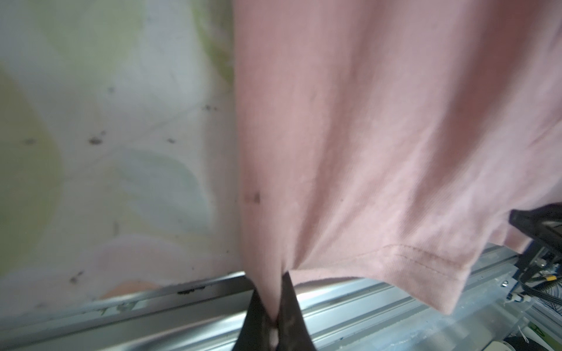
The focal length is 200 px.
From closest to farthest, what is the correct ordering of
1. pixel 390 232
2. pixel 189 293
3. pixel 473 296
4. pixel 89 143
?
pixel 89 143, pixel 189 293, pixel 390 232, pixel 473 296

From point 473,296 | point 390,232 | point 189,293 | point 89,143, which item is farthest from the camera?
point 473,296

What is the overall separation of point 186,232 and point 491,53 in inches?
4.40

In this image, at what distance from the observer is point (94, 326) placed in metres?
0.068

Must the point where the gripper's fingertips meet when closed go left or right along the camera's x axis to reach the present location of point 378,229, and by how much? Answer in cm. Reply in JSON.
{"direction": "right", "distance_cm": 5.0}

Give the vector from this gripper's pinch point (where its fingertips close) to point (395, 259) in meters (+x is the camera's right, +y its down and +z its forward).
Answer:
(0.071, -0.002, 0.020)

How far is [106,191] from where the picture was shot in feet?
0.168

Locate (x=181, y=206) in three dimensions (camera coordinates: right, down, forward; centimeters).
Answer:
(-2.8, 1.1, 6.0)

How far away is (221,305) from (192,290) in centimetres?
1.8

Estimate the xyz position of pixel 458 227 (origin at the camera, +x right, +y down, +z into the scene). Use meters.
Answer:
(0.106, 0.031, 0.114)

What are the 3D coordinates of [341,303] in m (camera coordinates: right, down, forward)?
(0.042, 0.079, 0.125)

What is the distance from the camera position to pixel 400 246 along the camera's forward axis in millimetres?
110

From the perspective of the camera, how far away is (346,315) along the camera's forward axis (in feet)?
0.439

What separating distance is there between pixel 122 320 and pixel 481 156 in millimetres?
151

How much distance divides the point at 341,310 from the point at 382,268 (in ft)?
0.129

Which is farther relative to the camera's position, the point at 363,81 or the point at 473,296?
the point at 473,296

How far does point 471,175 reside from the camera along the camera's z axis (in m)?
0.086

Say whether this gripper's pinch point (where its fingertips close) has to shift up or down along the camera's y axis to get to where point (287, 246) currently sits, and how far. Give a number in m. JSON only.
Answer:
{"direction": "up", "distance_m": 0.022}

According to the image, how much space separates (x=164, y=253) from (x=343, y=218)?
6.7cm

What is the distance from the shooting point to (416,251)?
0.378ft

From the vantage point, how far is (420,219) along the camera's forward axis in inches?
3.80

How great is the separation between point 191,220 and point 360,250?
80 mm

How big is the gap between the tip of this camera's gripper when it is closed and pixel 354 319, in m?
0.090

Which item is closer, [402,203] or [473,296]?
[402,203]

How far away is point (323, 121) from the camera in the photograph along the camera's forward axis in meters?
0.060

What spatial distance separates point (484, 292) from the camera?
0.795 feet

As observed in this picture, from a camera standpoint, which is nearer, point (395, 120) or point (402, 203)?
point (395, 120)
